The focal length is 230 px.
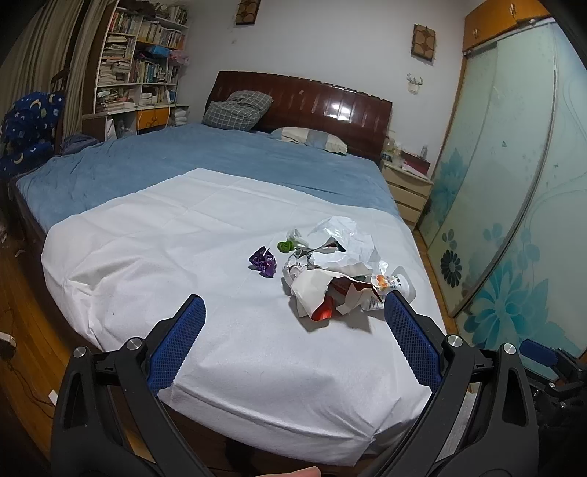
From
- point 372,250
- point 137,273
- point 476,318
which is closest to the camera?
point 137,273

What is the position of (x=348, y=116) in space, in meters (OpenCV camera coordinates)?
(0.542, -1.199, 1.976)

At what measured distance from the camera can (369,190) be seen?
3.225 ft

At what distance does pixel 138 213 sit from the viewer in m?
0.47

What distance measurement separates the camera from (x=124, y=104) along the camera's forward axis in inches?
62.16

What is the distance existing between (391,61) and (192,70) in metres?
2.46

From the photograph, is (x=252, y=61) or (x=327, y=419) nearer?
(x=327, y=419)

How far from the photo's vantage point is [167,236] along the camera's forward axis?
16.10 inches

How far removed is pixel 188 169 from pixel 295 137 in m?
1.27

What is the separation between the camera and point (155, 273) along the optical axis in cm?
29.6

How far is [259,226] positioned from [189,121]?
2.84m

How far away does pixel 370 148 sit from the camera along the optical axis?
202.7 centimetres

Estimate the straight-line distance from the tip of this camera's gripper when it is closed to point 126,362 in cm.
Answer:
9.7

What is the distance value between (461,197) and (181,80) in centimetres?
349.9

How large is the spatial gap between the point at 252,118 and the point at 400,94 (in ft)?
5.02

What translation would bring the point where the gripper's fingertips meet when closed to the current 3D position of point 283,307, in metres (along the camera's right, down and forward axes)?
(-0.014, 0.063, 0.176)

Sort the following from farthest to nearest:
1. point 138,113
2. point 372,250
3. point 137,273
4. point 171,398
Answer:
point 138,113 → point 372,250 → point 137,273 → point 171,398

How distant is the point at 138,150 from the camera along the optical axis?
105.4 cm

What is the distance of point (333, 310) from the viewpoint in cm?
30.4

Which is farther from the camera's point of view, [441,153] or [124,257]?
[441,153]

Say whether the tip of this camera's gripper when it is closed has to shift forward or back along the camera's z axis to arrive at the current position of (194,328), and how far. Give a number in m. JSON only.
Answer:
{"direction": "back", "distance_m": 0.030}

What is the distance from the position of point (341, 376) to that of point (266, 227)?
37.7 centimetres

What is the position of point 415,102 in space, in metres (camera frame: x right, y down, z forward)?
(1.258, -1.393, 1.787)

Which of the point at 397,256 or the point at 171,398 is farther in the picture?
the point at 397,256

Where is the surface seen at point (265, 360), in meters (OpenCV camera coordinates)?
(-0.032, 0.137, 0.225)

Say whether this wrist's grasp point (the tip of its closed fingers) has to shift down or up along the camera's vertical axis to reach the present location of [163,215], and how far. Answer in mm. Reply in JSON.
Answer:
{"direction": "up", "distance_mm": 89}

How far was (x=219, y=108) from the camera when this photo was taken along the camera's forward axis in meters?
1.84
